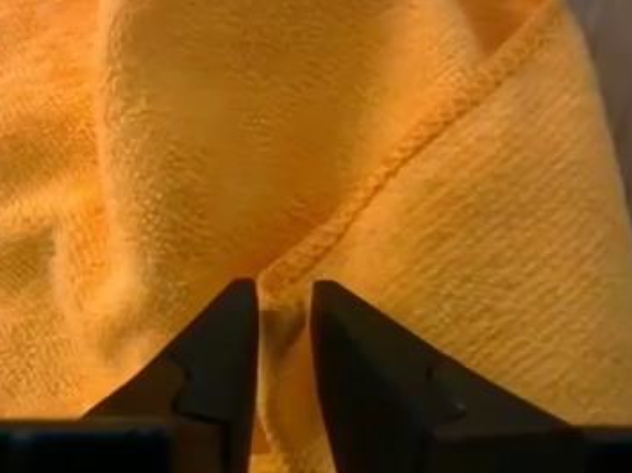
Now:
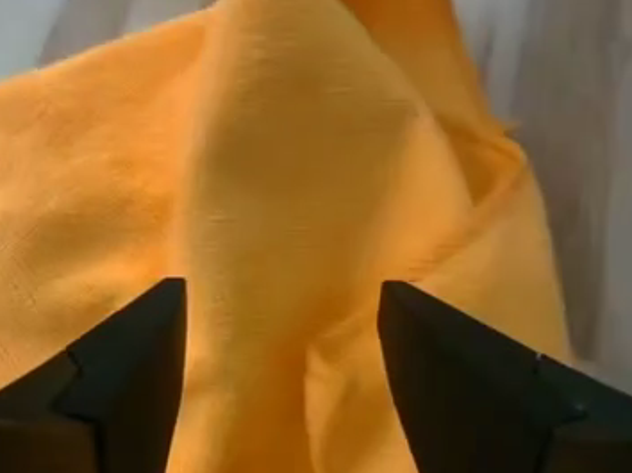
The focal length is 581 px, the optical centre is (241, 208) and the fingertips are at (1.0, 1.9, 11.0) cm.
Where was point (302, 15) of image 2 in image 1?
out of view
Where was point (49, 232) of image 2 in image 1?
out of view
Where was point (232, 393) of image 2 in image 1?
[169, 331]
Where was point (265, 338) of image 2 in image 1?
[210, 262]
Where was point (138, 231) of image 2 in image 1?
[79, 151]
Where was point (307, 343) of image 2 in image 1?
[264, 266]
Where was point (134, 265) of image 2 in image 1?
[75, 190]
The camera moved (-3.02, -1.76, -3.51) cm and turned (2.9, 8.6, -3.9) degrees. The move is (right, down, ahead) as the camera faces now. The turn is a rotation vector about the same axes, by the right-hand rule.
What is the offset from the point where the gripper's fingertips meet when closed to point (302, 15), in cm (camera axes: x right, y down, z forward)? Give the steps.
Same point in image 1: out of view, so can't triangulate
Estimated depth ≈ 15.4 cm
Right of the camera = (x − centre x) × depth / focal length = (302 − 241) × 15.4 / 581 = 1.6 cm
Down from the camera = (y − centre y) × depth / focal length = (15 − 208) × 15.4 / 581 = -5.1 cm
From the fingertips = (right, down, depth) − fingertips = (1.6, -5.1, 15.4) − (1.0, 1.9, 11.0) = (0.6, -7.0, 4.4) cm
Would closing now pinch that exact spot? no
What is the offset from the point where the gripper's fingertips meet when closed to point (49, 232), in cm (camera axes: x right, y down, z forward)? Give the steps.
Same point in image 1: out of view, so can't triangulate
Estimated depth ≈ 17.5 cm
Right of the camera = (x − centre x) × depth / focal length = (49 − 241) × 17.5 / 581 = -5.8 cm
Down from the camera = (y − centre y) × depth / focal length = (232 − 208) × 17.5 / 581 = 0.7 cm
From the fingertips = (right, down, depth) − fingertips = (-5.8, 0.7, 17.5) − (1.0, 1.9, 11.0) = (-6.8, -1.2, 6.5) cm
Would closing now pinch that exact spot? no
